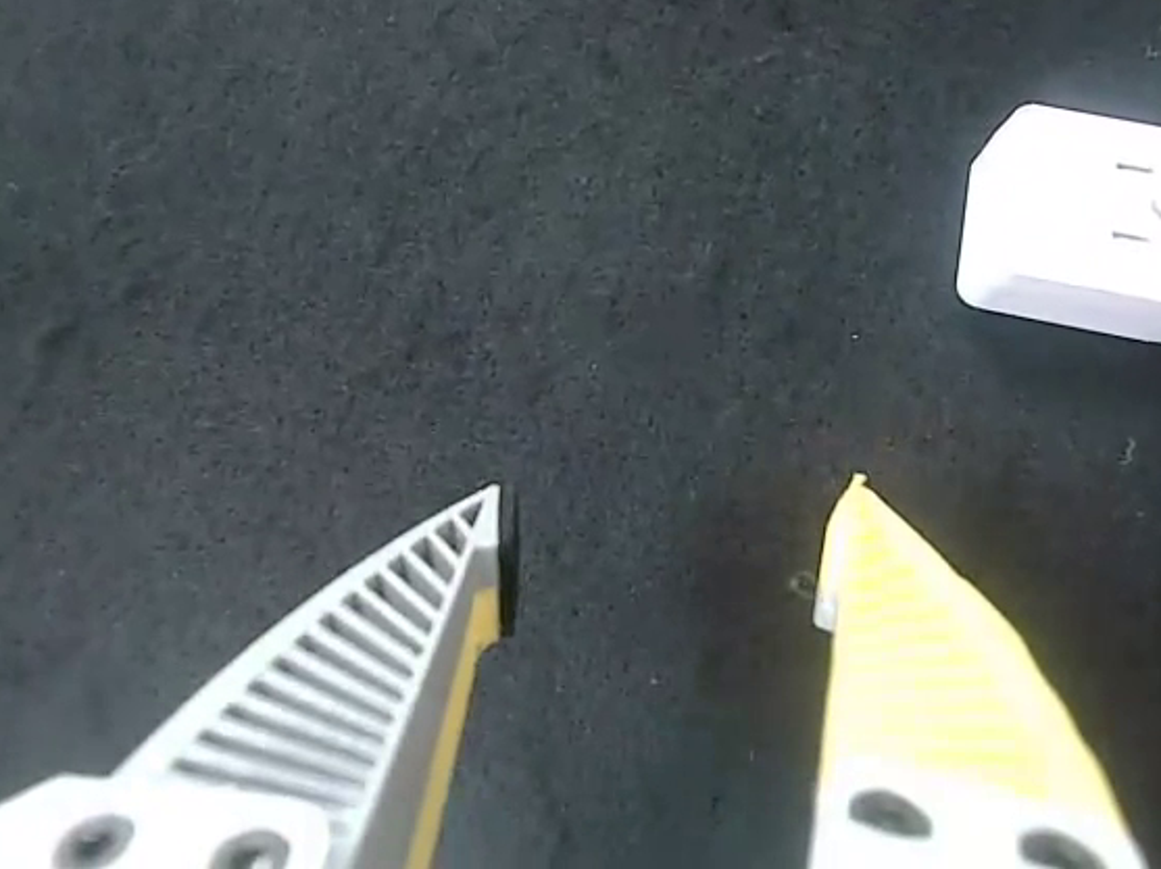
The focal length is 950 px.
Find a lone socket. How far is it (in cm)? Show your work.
Location: (1103, 224)
Edges: (1095, 333), (1133, 121)
Size in the image = √((1133 − 1095)² + (333 − 121)²) = 215 px
True size ≈ 3.4 cm
Depth = focal length × true size / size in the image = 950 × 3.4 / 215 = 15.0 cm
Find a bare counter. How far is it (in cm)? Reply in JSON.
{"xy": [334, 182], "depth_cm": 19.2}
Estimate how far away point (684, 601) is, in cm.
16.1
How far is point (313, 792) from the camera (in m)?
0.079
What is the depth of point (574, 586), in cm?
16.4
